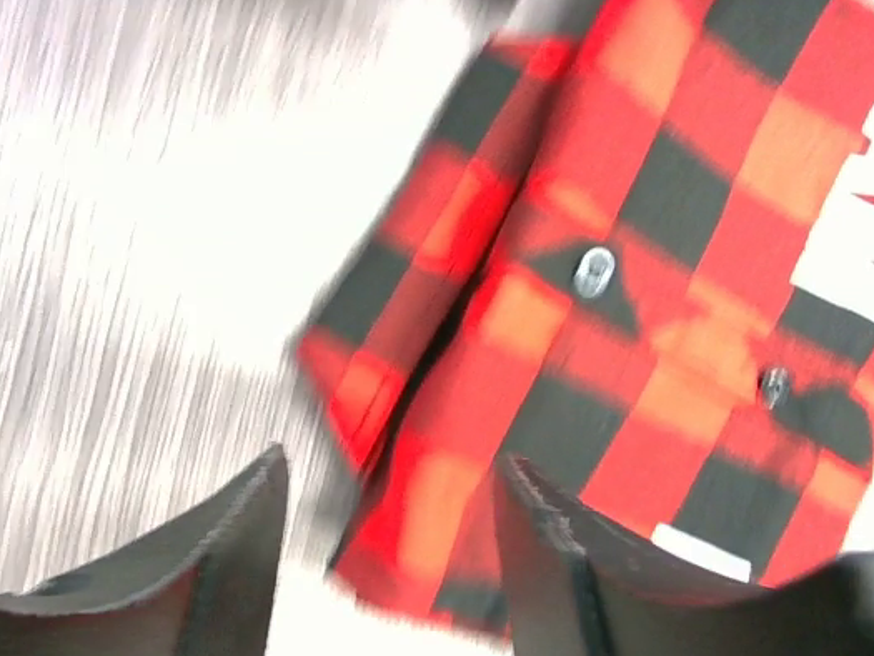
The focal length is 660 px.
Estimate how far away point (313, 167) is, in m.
0.232
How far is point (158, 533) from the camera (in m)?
0.095
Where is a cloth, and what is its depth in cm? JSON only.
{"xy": [648, 273], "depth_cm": 22.3}
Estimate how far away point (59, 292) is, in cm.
21.5
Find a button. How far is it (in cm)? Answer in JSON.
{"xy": [596, 268], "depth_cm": 21.6}
